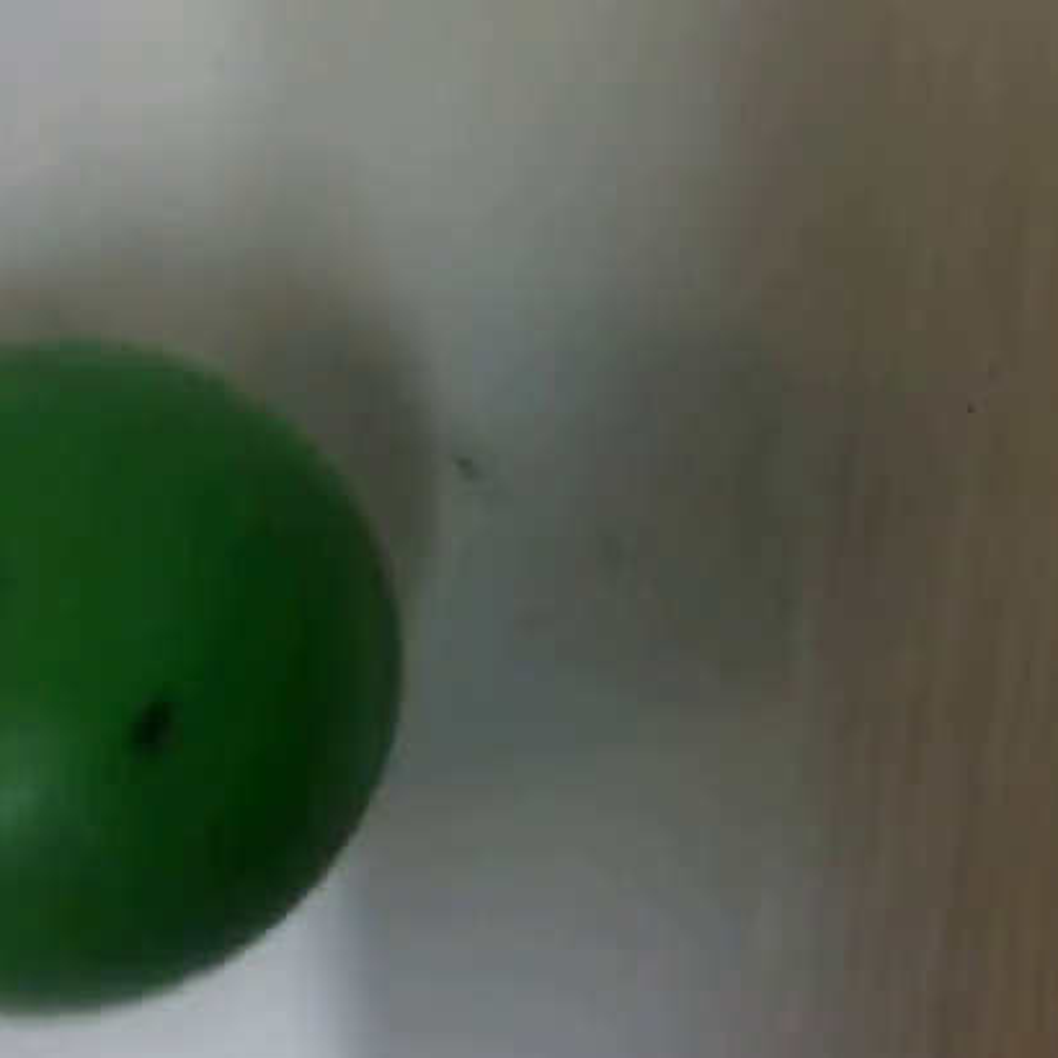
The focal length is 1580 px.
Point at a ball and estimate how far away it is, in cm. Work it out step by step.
Location: (99, 677)
Endpoints: (127, 349), (127, 999)
Apparent span = 999 - 349 = 650 px
Physical span ≈ 4.1 cm
Distance from the camera = focal length · physical span / apparent span = 1580 · 4.1 / 650 = 10.0 cm
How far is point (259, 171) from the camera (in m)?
0.125
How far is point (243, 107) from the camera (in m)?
0.124
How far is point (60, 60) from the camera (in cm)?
11.6
